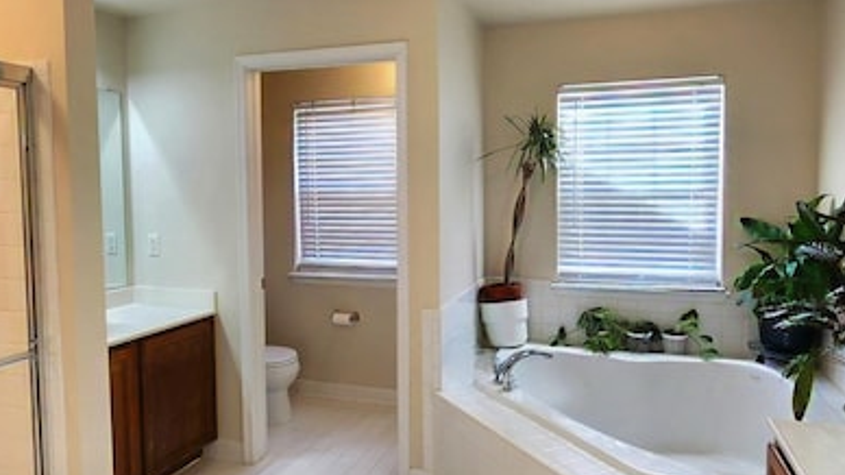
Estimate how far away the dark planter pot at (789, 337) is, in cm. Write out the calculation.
Endpoints: (758, 335), (821, 341)
True size ≈ 30.4 cm
Apparent size = sqrt((821 - 758)^2 + (341 - 335)^2) = 63 px
Focal length ≈ 610 px
Depth = focal length * true size / apparent size = 610 * 30.4 / 63 = 294.3 cm
